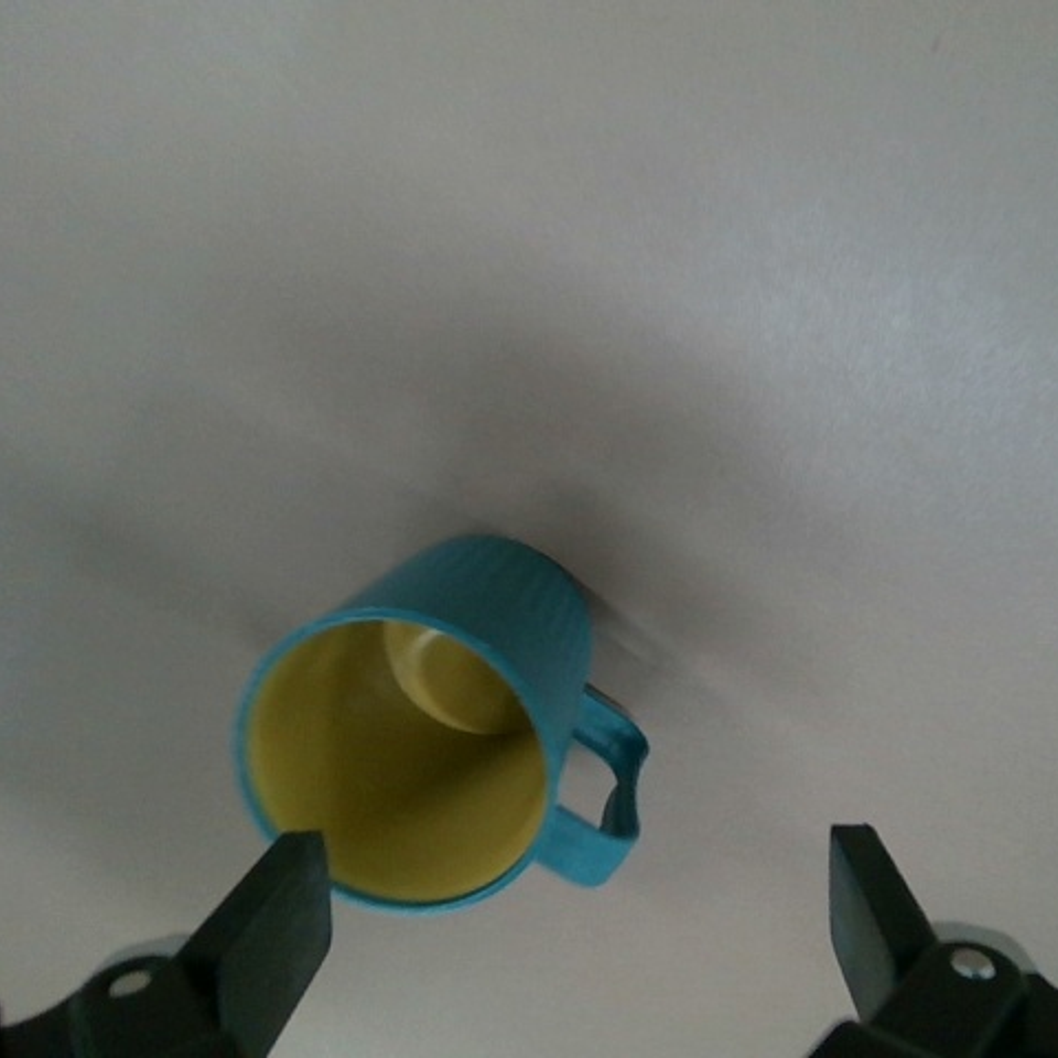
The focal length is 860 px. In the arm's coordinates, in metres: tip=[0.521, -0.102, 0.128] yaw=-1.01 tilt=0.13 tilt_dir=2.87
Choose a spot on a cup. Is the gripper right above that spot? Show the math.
Cup: at (413, 721)
Going straight down, the gripper lands at: (637, 627)
Offset right in the image ≈ -0.078 m
Offset up in the image ≈ -0.032 m
Image right, in the arm's axes = (cos(yaw), sin(yaw)) = (cos(-1.01), sin(-1.01)) = (0.532, -0.847)
Image up, in the arm's axes = (-sin(yaw), cos(yaw)) = (0.847, 0.532)
Move = offset right × image right + offset up × image up = -0.078 × (0.532, -0.847) + (-0.032) × (0.847, 0.532) = (-0.069, 0.049) m
New position = tip + move = (0.521, -0.102) + (-0.069, 0.049) = (0.452, -0.053) m
Length of the move = √((-0.069)² + 0.049²) = 0.085 m
Lined up (within 0.02 m)? 0.085 ≥ 0.02, so no
